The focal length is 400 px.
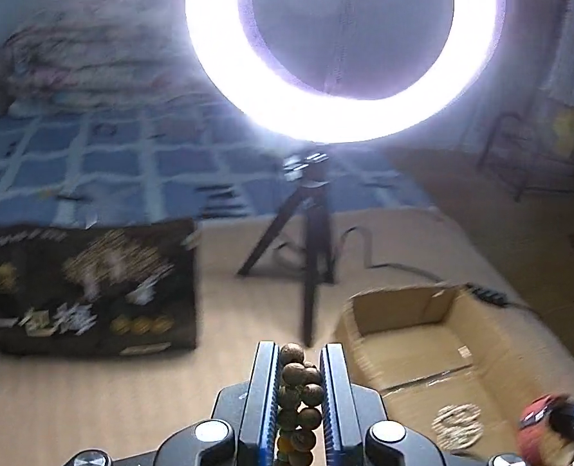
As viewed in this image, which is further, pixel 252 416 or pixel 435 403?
pixel 435 403

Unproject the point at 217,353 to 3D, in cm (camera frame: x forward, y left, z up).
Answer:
(39.2, 7.2, -12.4)

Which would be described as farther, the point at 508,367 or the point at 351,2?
the point at 508,367

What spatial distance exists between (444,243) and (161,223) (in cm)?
50.1

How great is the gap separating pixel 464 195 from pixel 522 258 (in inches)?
17.32

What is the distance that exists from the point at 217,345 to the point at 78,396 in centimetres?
15.7

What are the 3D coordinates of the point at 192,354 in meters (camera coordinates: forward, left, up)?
(0.386, 0.098, -0.124)

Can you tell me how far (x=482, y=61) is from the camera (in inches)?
12.25

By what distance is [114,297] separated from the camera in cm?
33.6

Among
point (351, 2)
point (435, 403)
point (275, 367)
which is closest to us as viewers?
point (275, 367)

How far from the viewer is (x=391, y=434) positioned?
7.4 cm

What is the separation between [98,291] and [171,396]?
11.9 centimetres

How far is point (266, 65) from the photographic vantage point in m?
0.30

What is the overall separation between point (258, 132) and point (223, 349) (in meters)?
0.67

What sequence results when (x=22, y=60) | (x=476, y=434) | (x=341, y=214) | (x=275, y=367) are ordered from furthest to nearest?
1. (x=22, y=60)
2. (x=341, y=214)
3. (x=476, y=434)
4. (x=275, y=367)

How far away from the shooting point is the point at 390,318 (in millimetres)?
438

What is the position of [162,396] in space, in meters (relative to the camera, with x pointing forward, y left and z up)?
(0.337, 0.118, -0.152)

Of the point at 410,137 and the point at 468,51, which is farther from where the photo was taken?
the point at 410,137

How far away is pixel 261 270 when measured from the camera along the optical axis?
0.51 m

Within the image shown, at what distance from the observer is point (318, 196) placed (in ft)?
1.28

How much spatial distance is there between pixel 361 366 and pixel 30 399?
320 millimetres

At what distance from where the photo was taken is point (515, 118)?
1662 millimetres

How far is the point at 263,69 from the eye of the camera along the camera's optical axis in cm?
30.3
